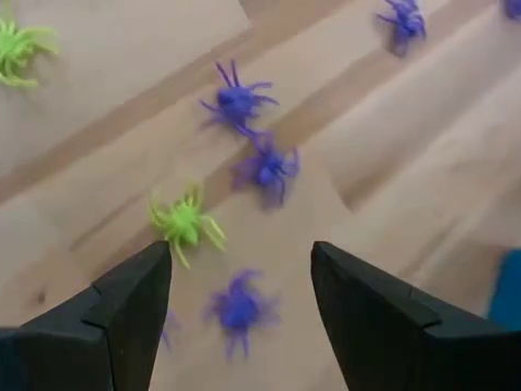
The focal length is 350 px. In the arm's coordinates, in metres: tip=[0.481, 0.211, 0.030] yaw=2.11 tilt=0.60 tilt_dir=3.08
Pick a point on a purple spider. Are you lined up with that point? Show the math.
Purple spider: pixel (238, 307)
Spot straight below the gripper: (206, 257)
Error right in the image ≈ 0.015 m
Error up in the image ≈ -0.020 m
Image right, in the arm's axes = (cos(yaw), sin(yaw)) = (cos(2.11), sin(2.11)) = (-0.513, 0.858)
Image up, in the arm's axes = (-sin(yaw), cos(yaw)) = (-0.858, -0.513)
Move = error right × image right + error up × image up = 0.015 × (-0.513, 0.858) + (-0.020) × (-0.858, -0.513) = (0.009, 0.023) m
Goal = tip + move = (0.481, 0.211) + (0.009, 0.023) = (0.490, 0.234) m
Length of the move = √(0.009² + 0.023²) = 0.025 m
Lined up (within 0.02 m)? 0.025 ≥ 0.02, so no
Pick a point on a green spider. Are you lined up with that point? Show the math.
Green spider: pixel (183, 222)
Spot straight below the gripper: (206, 257)
Error right in the image ≈ -0.010 m
Error up in the image ≈ 0.014 m
Image right, in the arm's axes = (cos(yaw), sin(yaw)) = (cos(2.11), sin(2.11)) = (-0.513, 0.858)
Image up, in the arm's axes = (-sin(yaw), cos(yaw)) = (-0.858, -0.513)
Move = error right × image right + error up × image up = -0.010 × (-0.513, 0.858) + 0.014 × (-0.858, -0.513) = (-0.007, -0.016) m
Goal = tip + move = (0.481, 0.211) + (-0.007, -0.016) = (0.474, 0.195) m
Length of the move = √((-0.007)² + (-0.016)²) = 0.017 m
Lined up (within 0.02 m)? 0.017 < 0.02, so yes
